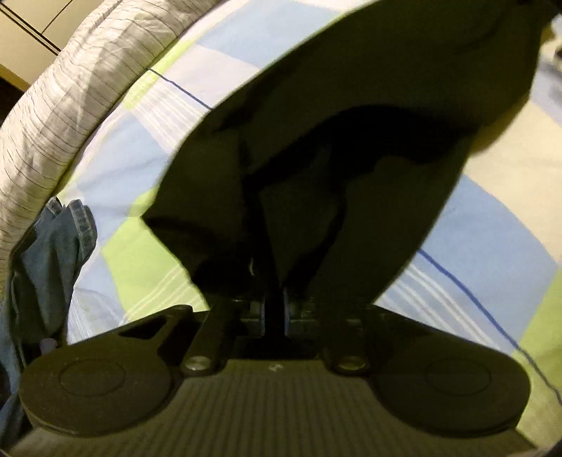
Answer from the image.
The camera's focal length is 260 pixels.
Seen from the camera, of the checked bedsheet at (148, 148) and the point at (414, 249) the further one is the checked bedsheet at (148, 148).
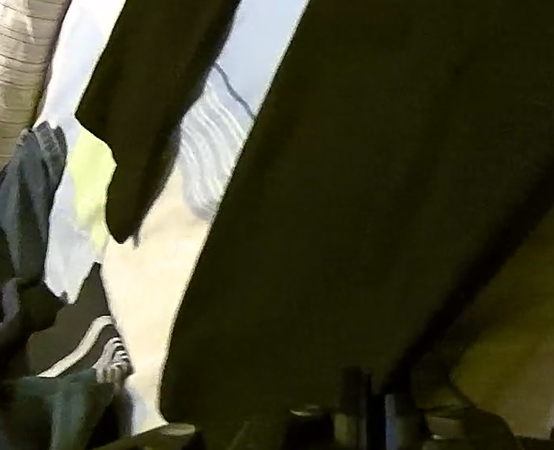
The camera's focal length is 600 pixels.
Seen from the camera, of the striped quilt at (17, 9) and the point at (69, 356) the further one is the striped quilt at (17, 9).
